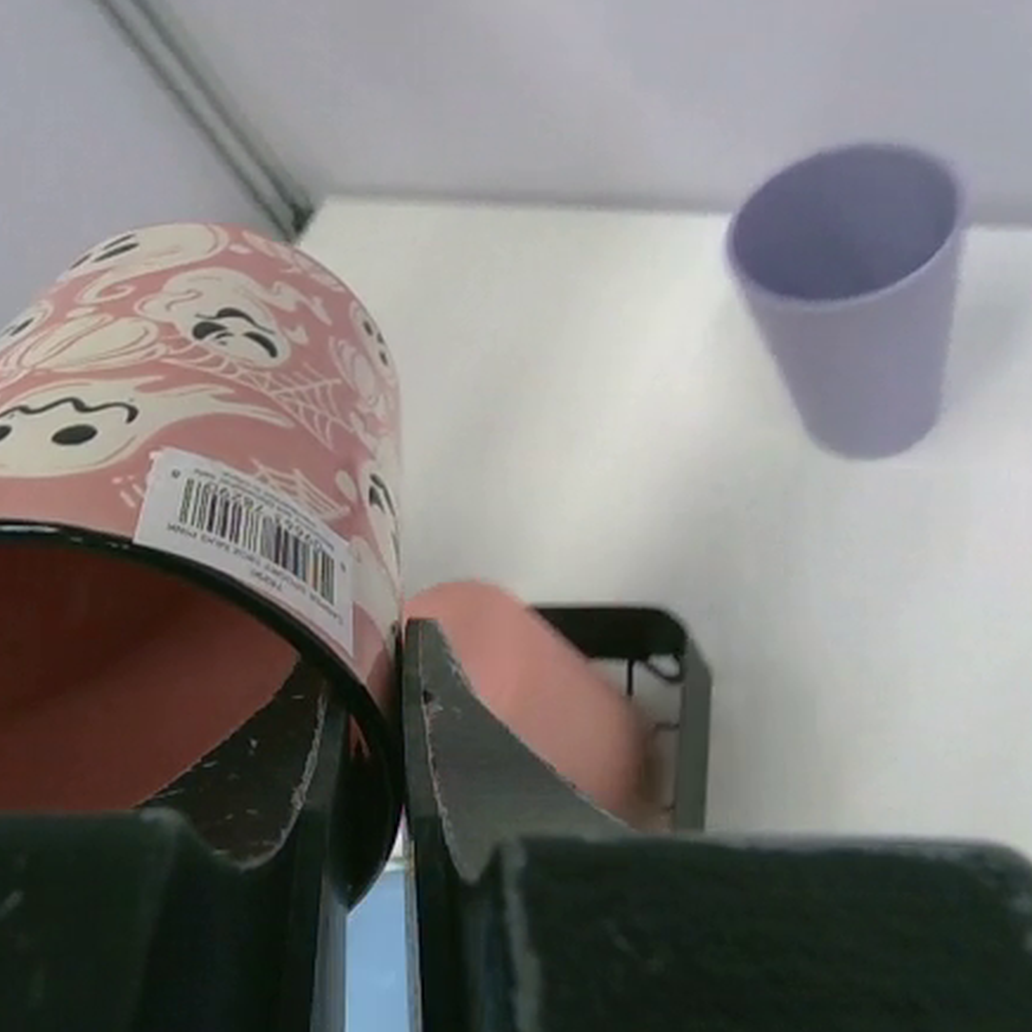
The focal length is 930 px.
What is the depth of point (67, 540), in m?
0.094
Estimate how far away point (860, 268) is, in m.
0.416
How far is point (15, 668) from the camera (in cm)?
15.4
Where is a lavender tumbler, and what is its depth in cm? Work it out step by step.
Pixel: (843, 247)
Edges: (846, 147), (846, 455)
Size in pixels = 455 - 147 = 308 px
Actual size: about 13.8 cm
Depth = focal length * actual size / size in pixels = 930 * 13.8 / 308 = 41.7 cm
